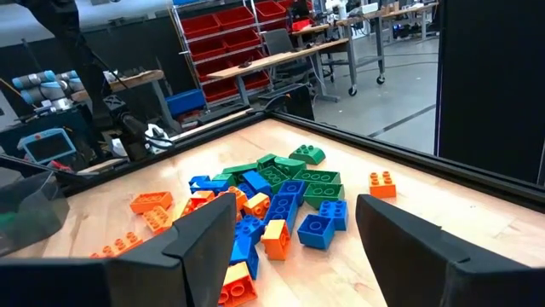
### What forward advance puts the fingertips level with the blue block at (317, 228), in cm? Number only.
16.4

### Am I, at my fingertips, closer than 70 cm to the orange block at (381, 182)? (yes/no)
Yes.

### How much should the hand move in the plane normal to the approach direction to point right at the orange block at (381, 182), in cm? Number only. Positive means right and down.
(13.1, 10.6)

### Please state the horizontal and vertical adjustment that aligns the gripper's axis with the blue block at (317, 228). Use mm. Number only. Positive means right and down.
(37, 128)

